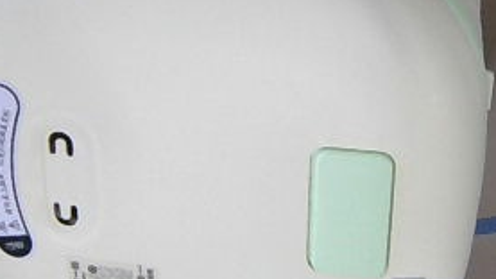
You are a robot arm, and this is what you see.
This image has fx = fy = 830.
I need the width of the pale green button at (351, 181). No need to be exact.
My estimate is 24 millimetres.

